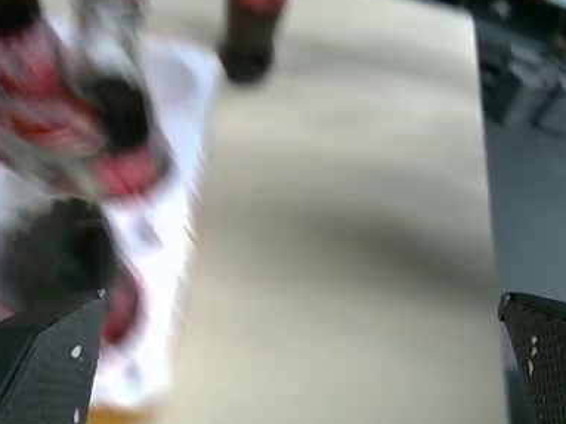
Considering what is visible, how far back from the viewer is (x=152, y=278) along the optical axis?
0.24 metres

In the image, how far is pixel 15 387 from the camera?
64 mm

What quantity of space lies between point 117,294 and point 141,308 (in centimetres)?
1.8

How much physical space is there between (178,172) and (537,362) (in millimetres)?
231

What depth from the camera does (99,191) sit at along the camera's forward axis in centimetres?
26.7

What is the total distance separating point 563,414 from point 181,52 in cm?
32.8

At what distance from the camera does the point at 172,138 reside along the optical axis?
1.032 feet

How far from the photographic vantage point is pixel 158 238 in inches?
10.33

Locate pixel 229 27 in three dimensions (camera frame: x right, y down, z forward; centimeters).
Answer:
(-4.6, -15.9, 51.6)

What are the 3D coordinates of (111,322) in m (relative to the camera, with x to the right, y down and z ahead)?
(-0.065, 0.042, 0.215)

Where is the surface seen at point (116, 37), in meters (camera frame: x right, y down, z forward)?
(-0.069, -0.072, 0.245)

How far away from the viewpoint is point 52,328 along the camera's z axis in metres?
0.07

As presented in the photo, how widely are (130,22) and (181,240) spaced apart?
9.5 centimetres

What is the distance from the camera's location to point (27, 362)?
6.7 centimetres

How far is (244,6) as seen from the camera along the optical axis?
1.632 ft

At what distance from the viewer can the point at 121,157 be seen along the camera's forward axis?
26.8cm

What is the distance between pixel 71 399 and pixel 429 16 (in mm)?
771
